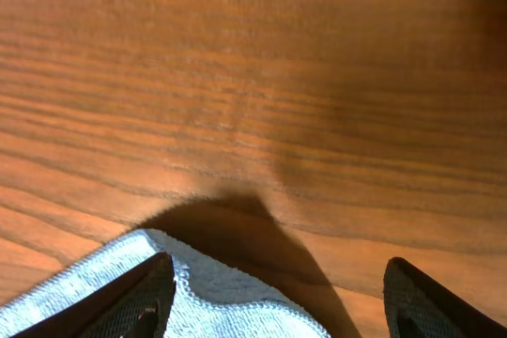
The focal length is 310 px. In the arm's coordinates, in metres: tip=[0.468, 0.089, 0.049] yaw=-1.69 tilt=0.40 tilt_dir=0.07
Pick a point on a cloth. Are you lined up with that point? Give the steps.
Cloth: at (227, 305)
Where the gripper would land: (287, 231)
Gap right in the image ≈ -0.027 m
Gap up in the image ≈ -0.032 m
Image right, in the arm's axes = (cos(yaw), sin(yaw)) = (cos(-1.69), sin(-1.69)) = (-0.119, -0.993)
Image up, in the arm's axes = (-sin(yaw), cos(yaw)) = (0.993, -0.119)
Move = gap right × image right + gap up × image up = -0.027 × (-0.119, -0.993) + (-0.032) × (0.993, -0.119) = (-0.029, 0.031) m
New position = tip + move = (0.468, 0.089) + (-0.029, 0.031) = (0.439, 0.120) m
Distance to move = √((-0.029)² + 0.031²) = 0.042 m
Lined up (within 0.02 m)? 0.042 ≥ 0.02, so no
